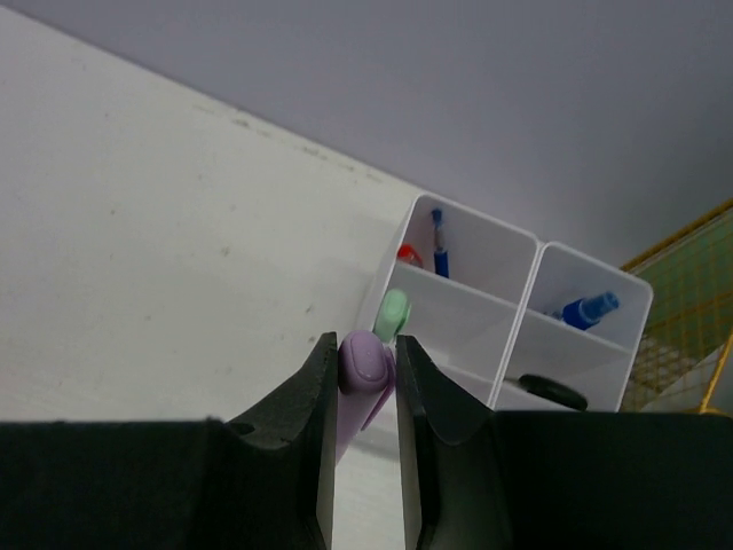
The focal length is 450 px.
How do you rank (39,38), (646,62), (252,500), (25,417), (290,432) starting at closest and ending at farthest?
(252,500), (290,432), (25,417), (646,62), (39,38)

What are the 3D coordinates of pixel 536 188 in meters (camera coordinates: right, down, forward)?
(0.164, -0.090, 0.449)

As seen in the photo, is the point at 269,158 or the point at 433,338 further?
the point at 269,158

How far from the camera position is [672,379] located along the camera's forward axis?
300mm

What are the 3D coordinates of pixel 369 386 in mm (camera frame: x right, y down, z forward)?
(-1, 34, 142)

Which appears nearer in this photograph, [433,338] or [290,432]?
[290,432]

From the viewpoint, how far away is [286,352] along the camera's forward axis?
0.367 meters

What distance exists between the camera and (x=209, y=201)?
0.409 meters

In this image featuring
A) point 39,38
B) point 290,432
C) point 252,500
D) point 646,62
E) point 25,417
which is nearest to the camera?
point 252,500

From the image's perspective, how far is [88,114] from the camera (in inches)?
16.26

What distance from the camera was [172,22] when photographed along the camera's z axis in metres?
0.406

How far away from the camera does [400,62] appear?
14.94 inches

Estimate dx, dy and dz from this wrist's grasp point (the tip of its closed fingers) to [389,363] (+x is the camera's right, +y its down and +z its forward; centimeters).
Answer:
(0.8, 0.6, 0.3)

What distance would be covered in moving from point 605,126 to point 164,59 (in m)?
0.417

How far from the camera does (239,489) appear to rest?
4.8 cm

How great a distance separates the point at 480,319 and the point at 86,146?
0.372 m

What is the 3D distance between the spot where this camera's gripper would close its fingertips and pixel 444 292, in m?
0.175

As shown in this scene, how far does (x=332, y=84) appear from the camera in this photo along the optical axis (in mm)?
415

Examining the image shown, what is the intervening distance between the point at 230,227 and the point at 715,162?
16.49 inches

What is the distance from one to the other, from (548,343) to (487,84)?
217 mm

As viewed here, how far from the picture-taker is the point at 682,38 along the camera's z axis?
0.310 metres

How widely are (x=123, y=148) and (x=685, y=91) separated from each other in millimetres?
470

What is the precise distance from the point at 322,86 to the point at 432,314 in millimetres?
238

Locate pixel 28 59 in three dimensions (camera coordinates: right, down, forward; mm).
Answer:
(-324, -206, 421)

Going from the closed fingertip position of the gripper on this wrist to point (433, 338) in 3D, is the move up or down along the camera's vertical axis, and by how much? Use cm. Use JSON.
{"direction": "down", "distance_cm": 2.8}

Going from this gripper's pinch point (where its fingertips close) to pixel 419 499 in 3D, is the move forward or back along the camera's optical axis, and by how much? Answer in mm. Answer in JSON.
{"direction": "back", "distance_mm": 57}
